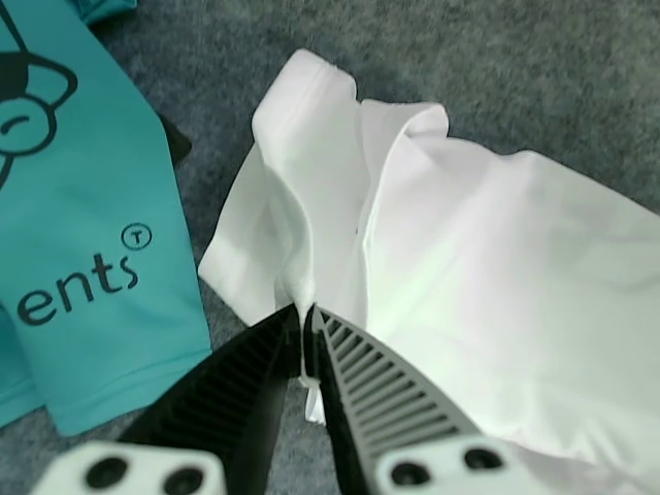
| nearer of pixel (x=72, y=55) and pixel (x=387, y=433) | pixel (x=387, y=433) |
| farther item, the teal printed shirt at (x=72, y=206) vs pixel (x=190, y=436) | the teal printed shirt at (x=72, y=206) |
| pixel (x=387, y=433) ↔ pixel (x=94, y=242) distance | 5.6 in |
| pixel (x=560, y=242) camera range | 8.4 in |
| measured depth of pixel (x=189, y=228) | 8.2 in |
